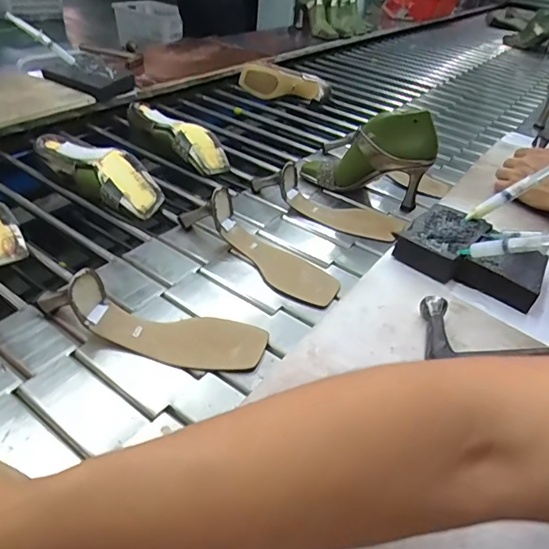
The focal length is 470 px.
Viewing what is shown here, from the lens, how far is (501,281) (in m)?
0.538

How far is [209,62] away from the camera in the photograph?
1265mm

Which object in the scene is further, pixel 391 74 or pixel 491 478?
pixel 391 74

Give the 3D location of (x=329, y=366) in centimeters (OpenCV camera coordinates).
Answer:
(5.1, 8.6, 44.0)

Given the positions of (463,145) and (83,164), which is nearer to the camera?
(83,164)

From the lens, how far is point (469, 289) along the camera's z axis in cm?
55.3

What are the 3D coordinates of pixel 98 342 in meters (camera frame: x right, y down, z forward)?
(-0.189, 0.073, 0.507)

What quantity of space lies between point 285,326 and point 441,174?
550mm

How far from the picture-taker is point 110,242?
40.86 inches

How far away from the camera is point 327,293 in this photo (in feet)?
1.960

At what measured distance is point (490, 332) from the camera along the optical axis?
49.9 cm

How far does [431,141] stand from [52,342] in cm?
61.2

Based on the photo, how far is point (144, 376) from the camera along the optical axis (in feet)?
1.581

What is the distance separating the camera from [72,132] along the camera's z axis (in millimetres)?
947

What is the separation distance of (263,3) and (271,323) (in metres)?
2.237

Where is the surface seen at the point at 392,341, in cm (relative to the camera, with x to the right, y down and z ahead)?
(11.9, 6.8, 47.8)

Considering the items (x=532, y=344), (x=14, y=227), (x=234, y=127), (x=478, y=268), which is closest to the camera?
(x=532, y=344)

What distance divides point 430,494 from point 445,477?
0.012 meters

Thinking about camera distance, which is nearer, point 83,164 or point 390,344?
point 390,344

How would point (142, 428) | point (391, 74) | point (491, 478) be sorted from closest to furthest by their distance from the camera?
1. point (491, 478)
2. point (142, 428)
3. point (391, 74)

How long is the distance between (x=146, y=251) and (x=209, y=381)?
242 millimetres

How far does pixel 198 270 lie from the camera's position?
62.6 cm

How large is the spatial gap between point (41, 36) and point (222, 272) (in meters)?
0.736
